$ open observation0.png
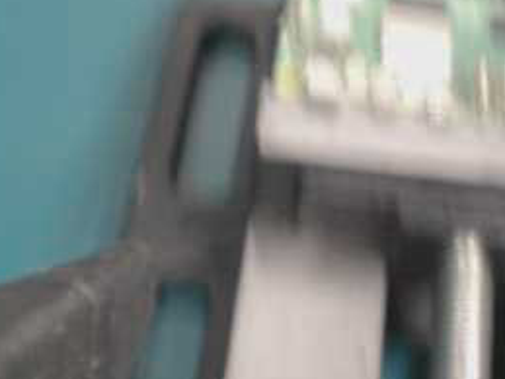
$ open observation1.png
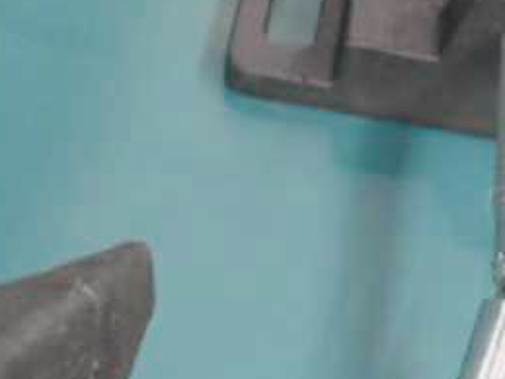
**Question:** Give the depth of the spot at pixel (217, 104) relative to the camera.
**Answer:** Roughly 36.6 centimeters from the viewpoint.

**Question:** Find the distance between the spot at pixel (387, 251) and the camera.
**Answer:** It's 33.6 centimeters away.

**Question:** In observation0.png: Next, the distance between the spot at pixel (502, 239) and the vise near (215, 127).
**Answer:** The distance is about 10.9 centimeters.

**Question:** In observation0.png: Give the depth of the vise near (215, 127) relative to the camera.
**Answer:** Estimated at 36.7 centimeters.

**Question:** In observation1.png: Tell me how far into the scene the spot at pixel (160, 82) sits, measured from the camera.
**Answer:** Roughly 36.9 centimeters from the viewpoint.

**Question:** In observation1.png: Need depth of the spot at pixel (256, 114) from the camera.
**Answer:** Around 36.5 centimeters.

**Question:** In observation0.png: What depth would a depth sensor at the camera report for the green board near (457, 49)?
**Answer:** That's 31.3 centimeters.

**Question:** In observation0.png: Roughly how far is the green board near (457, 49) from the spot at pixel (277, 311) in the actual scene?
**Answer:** ~8.2 centimeters

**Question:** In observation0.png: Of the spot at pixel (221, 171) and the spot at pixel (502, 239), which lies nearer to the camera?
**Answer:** I'd say the spot at pixel (502, 239).

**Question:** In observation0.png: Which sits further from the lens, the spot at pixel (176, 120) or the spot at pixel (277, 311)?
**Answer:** The spot at pixel (176, 120) is further away.

